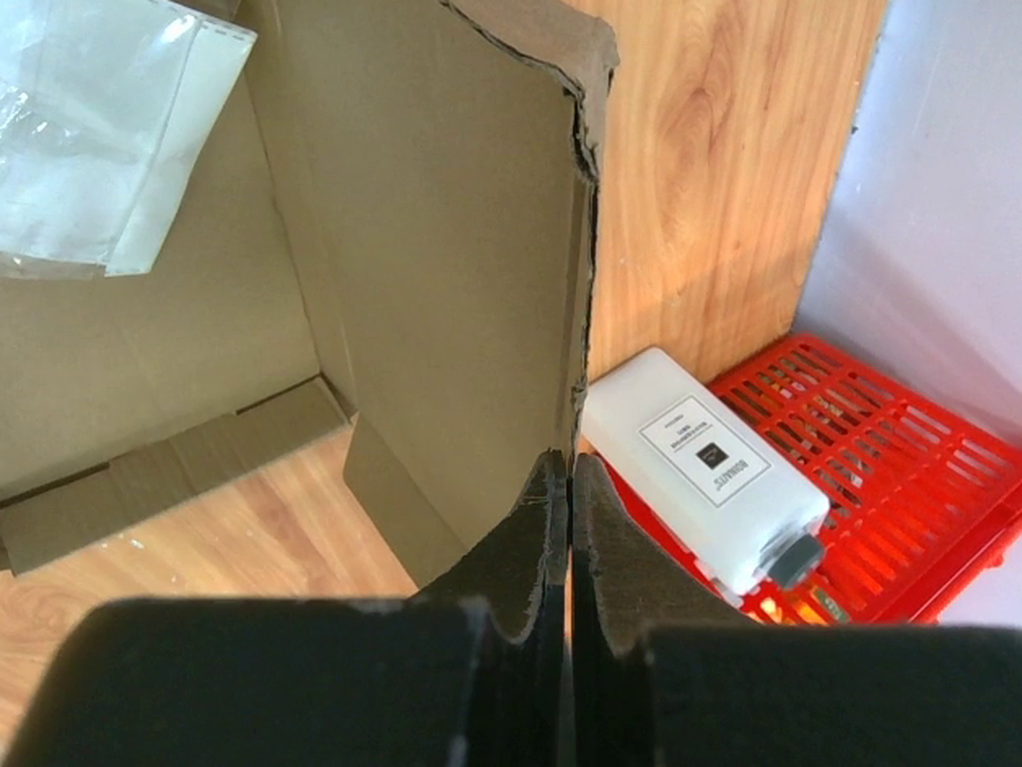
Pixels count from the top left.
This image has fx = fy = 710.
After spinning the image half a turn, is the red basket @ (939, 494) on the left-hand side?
yes
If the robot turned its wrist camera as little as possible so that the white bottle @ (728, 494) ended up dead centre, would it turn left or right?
right
